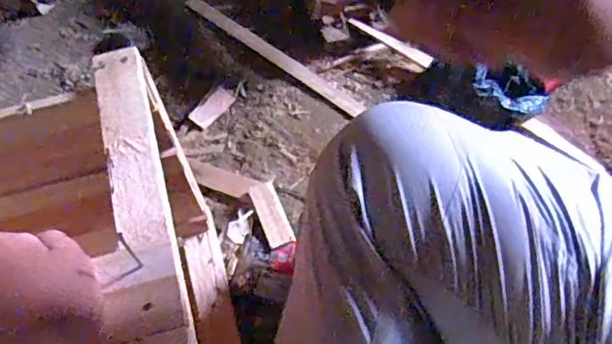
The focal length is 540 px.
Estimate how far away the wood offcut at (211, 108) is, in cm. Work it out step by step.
Edge pixels: (195, 124), (232, 90)
Physical size: about 8.0 cm
Apparent size = sqrt((232 - 195)^2 + (124 - 90)^2) = 50 px
Depth = focal length * physical size / apparent size = 540 * 8.0 / 50 = 86.4 cm
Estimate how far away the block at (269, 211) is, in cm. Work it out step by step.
Edge pixels: (259, 183), (283, 244)
Physical size: about 9.2 cm
Apparent size = sqrt((283 - 259)^2 + (244 - 183)^2) = 66 px
Depth = focal length * physical size / apparent size = 540 * 9.2 / 66 = 75.3 cm
